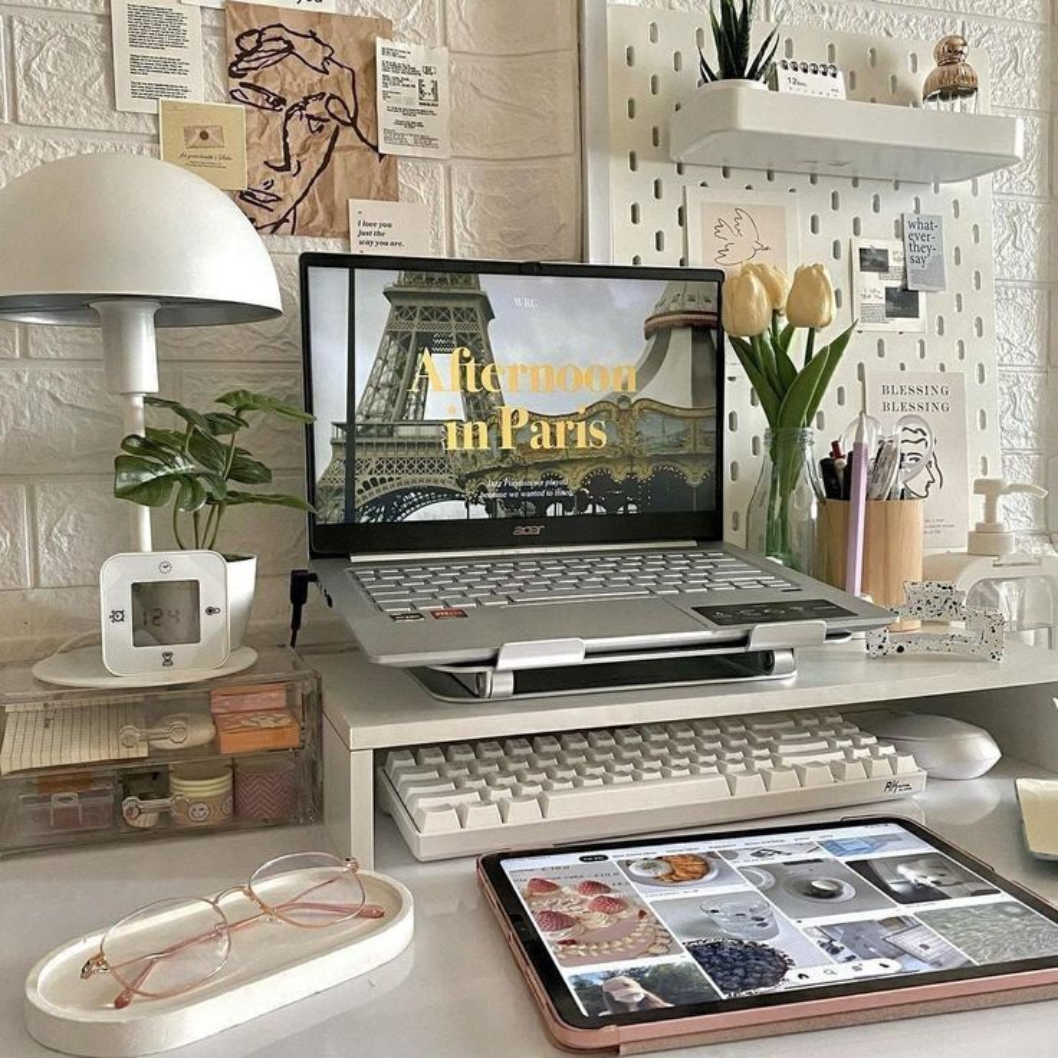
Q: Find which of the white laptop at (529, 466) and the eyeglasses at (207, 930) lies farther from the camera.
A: the white laptop
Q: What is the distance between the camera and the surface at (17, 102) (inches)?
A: 43.6 in
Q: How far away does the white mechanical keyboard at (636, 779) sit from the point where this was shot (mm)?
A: 961 mm
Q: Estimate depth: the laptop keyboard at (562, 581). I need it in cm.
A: 105.9 cm
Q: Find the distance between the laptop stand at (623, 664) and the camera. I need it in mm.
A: 994 mm
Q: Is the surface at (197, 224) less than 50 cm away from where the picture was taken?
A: no
